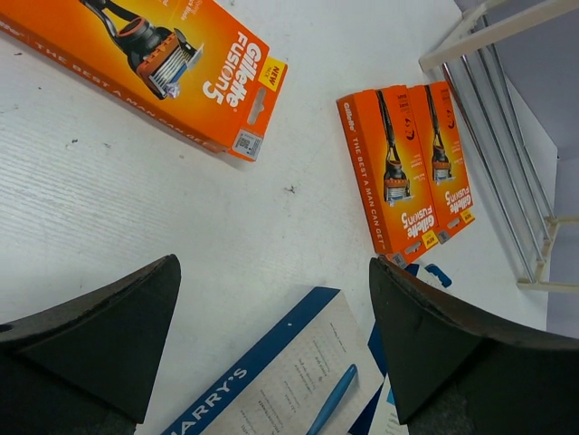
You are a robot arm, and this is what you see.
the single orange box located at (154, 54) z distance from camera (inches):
9.3
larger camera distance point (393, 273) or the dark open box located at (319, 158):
Not in frame.
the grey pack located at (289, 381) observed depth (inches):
11.1
